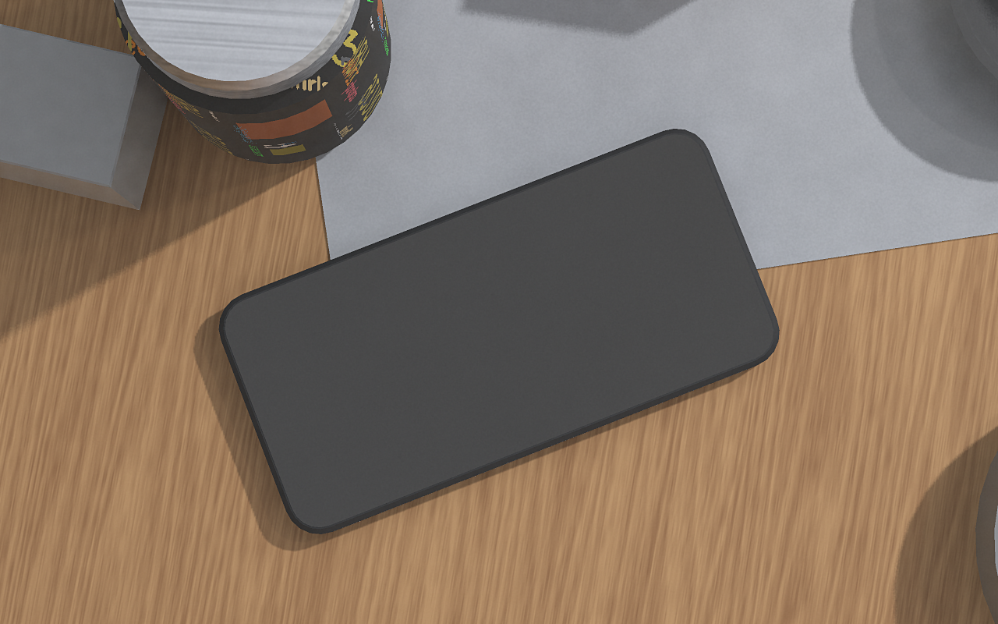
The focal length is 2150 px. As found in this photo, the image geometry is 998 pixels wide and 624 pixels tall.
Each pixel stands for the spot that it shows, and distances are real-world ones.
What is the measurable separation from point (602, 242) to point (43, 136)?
161 mm

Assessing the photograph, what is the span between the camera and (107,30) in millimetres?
638

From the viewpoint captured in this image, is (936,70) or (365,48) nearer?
(365,48)

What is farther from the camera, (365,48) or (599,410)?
(599,410)

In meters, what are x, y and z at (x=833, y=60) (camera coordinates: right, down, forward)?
(0.099, -0.074, 0.636)

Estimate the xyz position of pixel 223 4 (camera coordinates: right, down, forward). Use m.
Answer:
(-0.068, -0.075, 0.526)

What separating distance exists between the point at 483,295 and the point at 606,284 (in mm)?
36

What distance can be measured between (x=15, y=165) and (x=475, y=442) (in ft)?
0.495

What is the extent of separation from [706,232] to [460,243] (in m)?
0.071

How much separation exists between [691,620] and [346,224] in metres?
0.153

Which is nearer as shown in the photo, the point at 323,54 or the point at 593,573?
the point at 323,54

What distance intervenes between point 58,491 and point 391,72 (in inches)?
6.17

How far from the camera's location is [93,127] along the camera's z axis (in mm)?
586

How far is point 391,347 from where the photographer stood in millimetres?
621

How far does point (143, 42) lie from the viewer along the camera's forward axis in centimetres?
52.6

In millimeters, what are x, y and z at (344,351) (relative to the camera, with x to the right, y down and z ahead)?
(-45, 11, 621)

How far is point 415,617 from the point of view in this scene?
0.623 metres

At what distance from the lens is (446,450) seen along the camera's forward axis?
0.618m

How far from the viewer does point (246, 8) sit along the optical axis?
1.726 ft

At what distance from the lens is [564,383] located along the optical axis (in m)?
0.620

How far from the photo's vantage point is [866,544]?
2.051 ft
